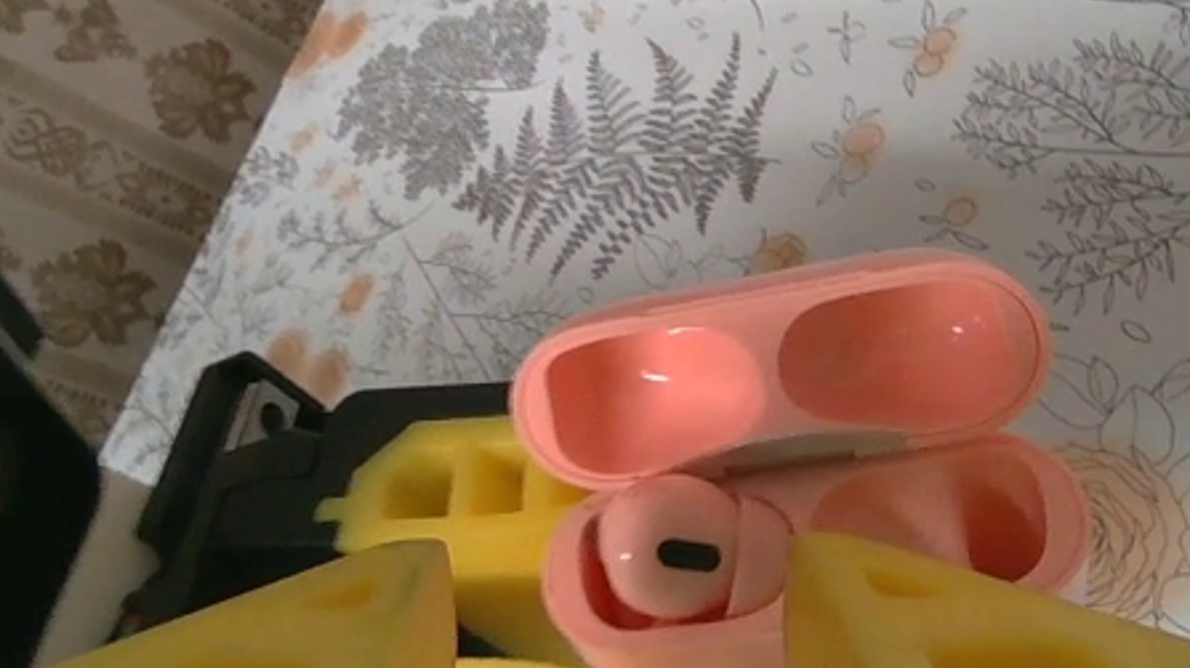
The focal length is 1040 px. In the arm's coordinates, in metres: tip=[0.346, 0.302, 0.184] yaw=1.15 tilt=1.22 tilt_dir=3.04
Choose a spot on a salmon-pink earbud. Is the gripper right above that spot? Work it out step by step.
Salmon-pink earbud: at (666, 536)
Going straight down, the gripper lands at: (763, 633)
Offset right in the picture: about -0.007 m
Offset up in the picture: about 0.010 m
Picture right, in the arm's axes = (cos(yaw), sin(yaw)) = (cos(1.15), sin(1.15)) = (0.408, 0.913)
Picture up, in the arm's axes = (-sin(yaw), cos(yaw)) = (-0.913, 0.408)
Move = offset right * picture right + offset up * picture up = -0.007 * (0.408, 0.913) + 0.010 * (-0.913, 0.408) = (-0.012, -0.002) m
New position = tip + move = (0.346, 0.302) + (-0.012, -0.002) = (0.334, 0.300) m
Length of the move = sqrt((-0.012)^2 + (-0.002)^2) = 0.012 m
Lined up (within 0.02 m)? 0.012 < 0.02, so yes
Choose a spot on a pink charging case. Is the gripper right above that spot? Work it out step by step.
Pink charging case: at (839, 395)
Going straight down, the gripper lands at: (763, 633)
Offset right in the picture: about 0.011 m
Offset up in the picture: about 0.024 m
Picture right, in the arm's axes = (cos(yaw), sin(yaw)) = (cos(1.15), sin(1.15)) = (0.408, 0.913)
Picture up, in the arm's axes = (-sin(yaw), cos(yaw)) = (-0.913, 0.408)
Move = offset right * picture right + offset up * picture up = 0.011 * (0.408, 0.913) + 0.024 * (-0.913, 0.408) = (-0.017, 0.020) m
New position = tip + move = (0.346, 0.302) + (-0.017, 0.020) = (0.329, 0.322) m
Length of the move = sqrt((-0.017)^2 + 0.020^2) = 0.026 m
Lined up (within 0.02 m)? 0.026 >= 0.02, so no
